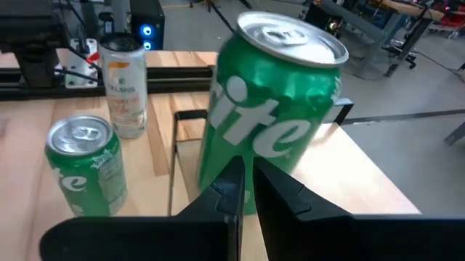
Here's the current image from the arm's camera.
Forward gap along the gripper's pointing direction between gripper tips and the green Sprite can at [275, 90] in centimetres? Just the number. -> 0.5
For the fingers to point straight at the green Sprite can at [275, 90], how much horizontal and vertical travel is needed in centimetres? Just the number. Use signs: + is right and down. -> 0.8, -3.6
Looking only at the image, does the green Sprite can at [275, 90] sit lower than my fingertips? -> no
